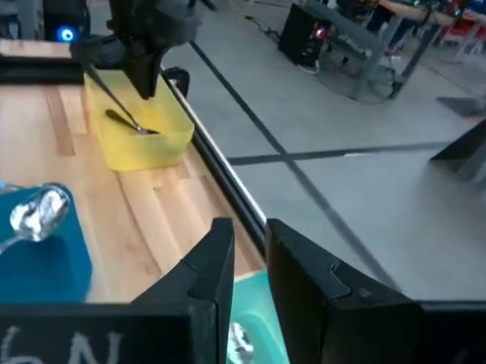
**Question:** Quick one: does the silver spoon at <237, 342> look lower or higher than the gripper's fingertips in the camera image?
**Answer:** Lower.

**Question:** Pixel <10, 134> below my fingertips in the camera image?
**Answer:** No.

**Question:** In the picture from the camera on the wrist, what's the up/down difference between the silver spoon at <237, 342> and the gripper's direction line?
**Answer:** 199 millimetres down.

